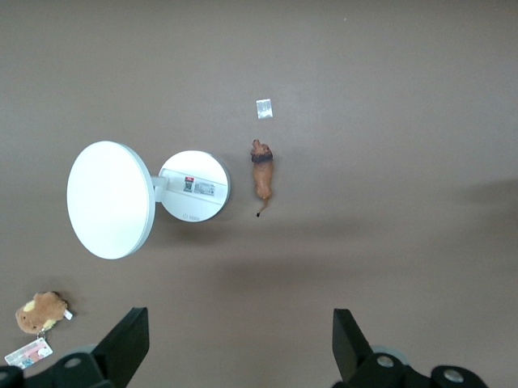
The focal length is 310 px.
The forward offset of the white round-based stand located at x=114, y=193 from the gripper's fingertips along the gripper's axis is 14.3 cm.
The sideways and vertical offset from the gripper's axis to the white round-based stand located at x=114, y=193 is 13.2 cm left and 5.4 cm up.
